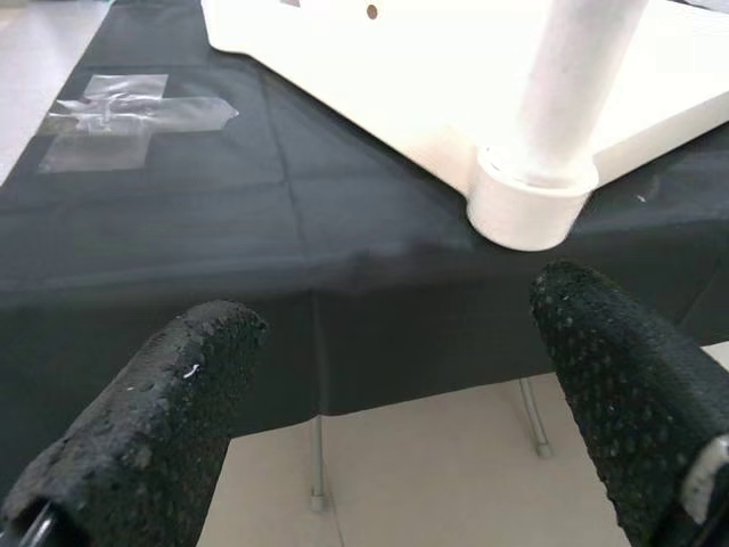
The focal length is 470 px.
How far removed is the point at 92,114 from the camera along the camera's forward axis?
11.93 inches

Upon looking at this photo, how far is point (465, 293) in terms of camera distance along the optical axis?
0.790ft

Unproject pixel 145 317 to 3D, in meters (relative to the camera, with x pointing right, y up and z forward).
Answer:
(-0.098, -0.020, 0.200)

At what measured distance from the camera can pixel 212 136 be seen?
0.296 m

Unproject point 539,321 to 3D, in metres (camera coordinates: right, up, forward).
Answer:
(0.036, -0.011, 0.098)

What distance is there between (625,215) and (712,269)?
2.99 inches

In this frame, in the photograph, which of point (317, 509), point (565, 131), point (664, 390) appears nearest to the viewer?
point (664, 390)

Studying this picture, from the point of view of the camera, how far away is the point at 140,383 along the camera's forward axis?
6.5 cm

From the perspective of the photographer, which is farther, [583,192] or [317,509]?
[317,509]

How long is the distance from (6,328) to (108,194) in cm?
8.4

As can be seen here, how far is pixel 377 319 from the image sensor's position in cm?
23.7

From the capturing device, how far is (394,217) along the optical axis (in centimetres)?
24.8

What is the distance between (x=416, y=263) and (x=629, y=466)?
167 millimetres

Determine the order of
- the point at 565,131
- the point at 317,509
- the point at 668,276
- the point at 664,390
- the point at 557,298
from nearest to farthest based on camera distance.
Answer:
the point at 664,390
the point at 557,298
the point at 565,131
the point at 668,276
the point at 317,509

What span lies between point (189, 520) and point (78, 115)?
1.044ft

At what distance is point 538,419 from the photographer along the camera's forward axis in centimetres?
91.5

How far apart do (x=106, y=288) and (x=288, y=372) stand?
9.5cm

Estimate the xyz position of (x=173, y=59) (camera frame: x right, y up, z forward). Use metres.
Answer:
(-0.167, 0.180, 0.390)

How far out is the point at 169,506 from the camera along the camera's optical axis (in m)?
0.062

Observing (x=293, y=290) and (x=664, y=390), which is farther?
(x=293, y=290)

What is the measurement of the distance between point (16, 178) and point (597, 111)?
0.289 metres

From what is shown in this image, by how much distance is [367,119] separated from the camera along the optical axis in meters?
0.302
